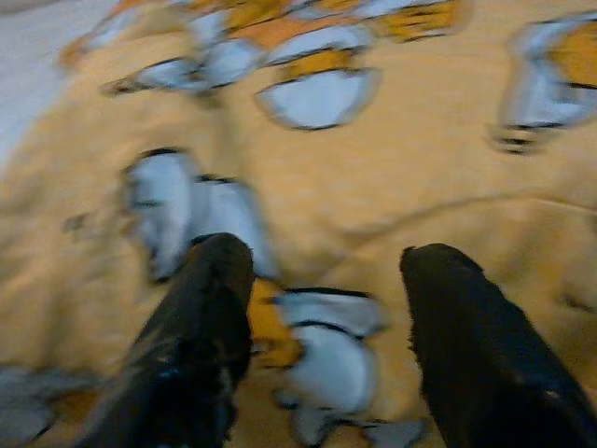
Camera distance of the surface at (x=375, y=362)? In m, please.
0.289 meters from the camera.

Checking: how far is the cloth at (x=326, y=187) from my camera right now? In m, please.
0.327 meters.

From the camera's point of view, is the surface at (x=94, y=263) more than 0.7 meters away? Write 1 for yes and 0 for no.
0

Please determine how far apart the cloth at (x=326, y=187) and the surface at (x=381, y=46) are. In m, please.
The distance is about 0.250 meters.

